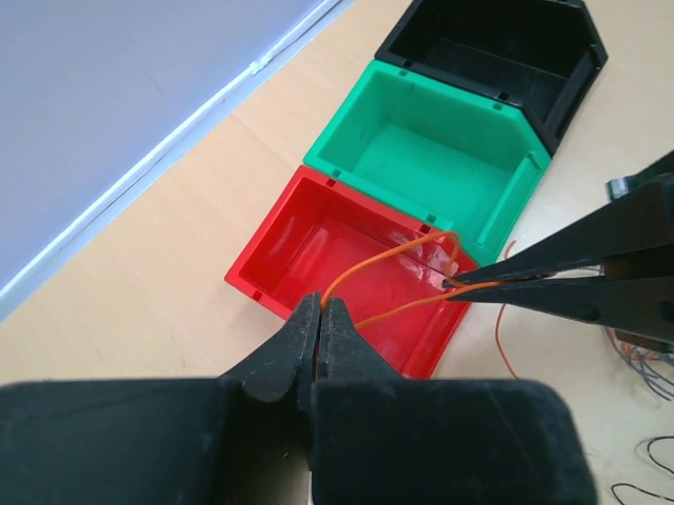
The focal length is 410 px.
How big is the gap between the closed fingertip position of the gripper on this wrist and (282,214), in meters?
0.213

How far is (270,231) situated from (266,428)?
305 millimetres

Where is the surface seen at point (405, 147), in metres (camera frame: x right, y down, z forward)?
(0.068, -0.114, 0.423)

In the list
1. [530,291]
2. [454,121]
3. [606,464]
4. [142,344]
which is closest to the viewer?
[530,291]

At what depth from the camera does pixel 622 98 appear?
15.53 inches

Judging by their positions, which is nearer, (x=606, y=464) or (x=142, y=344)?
(x=606, y=464)

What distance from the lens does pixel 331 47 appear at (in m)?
0.485

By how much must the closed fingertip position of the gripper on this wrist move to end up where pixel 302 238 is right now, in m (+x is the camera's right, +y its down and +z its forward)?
(-0.031, -0.036, 0.253)

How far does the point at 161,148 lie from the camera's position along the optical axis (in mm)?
495

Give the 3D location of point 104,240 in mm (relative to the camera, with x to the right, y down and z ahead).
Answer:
(-270, -21, 469)

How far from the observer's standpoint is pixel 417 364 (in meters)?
0.323

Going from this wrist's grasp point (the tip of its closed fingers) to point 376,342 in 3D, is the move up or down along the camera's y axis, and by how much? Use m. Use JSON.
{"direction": "down", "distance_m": 0.060}

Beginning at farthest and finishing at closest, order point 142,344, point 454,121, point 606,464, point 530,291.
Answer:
point 142,344, point 454,121, point 606,464, point 530,291

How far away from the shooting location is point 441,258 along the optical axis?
348 millimetres

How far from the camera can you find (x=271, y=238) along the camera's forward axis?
351mm

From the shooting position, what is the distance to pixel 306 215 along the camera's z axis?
38.8 centimetres

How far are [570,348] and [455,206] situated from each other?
0.519 ft

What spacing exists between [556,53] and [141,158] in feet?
1.528

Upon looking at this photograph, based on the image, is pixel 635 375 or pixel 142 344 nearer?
pixel 635 375

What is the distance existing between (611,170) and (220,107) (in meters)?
0.429

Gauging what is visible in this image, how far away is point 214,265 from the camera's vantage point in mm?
430

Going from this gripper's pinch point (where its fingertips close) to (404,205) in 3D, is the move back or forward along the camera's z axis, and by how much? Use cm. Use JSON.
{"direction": "forward", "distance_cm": 17.4}

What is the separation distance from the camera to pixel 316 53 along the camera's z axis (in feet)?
1.597

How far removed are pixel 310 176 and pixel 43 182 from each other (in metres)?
0.301

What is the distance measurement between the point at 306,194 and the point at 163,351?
8.56 inches

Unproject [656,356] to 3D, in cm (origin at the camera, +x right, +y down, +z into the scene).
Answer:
(25.2, 7.8, 32.4)

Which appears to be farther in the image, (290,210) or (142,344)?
(142,344)
